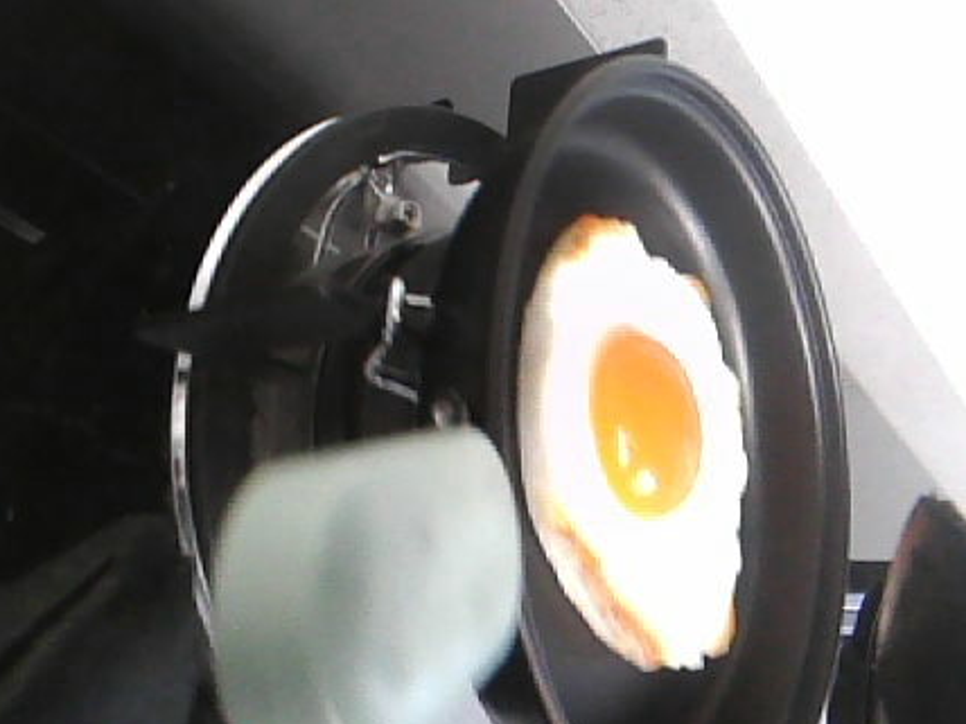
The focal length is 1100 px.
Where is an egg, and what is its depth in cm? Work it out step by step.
Location: (628, 391)
Endpoints: (631, 224), (631, 661)
Size in the image = 661 - 224 = 437 px
Actual size ≈ 9.6 cm
Depth = focal length * actual size / size in the image = 1100 * 9.6 / 437 = 24.2 cm
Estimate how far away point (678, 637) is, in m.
0.25
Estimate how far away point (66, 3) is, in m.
0.22
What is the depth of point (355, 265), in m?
0.26
